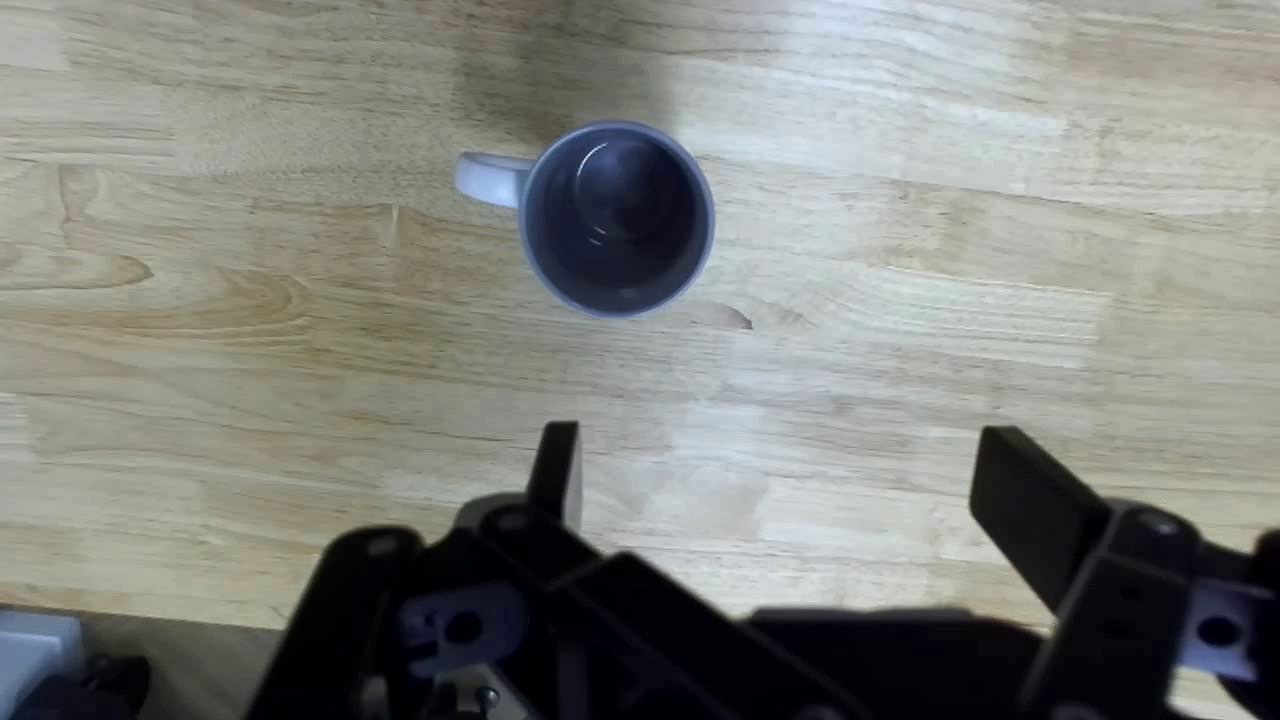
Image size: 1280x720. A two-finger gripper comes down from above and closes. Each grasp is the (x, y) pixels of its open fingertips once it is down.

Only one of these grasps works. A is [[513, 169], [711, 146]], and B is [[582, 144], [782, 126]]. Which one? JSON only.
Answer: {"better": "A", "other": "finger_hits_object"}

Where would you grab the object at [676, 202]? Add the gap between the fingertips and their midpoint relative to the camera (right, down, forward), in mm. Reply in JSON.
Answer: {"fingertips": [[667, 105], [683, 299]], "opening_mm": 90, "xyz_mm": [15, -73, 341]}

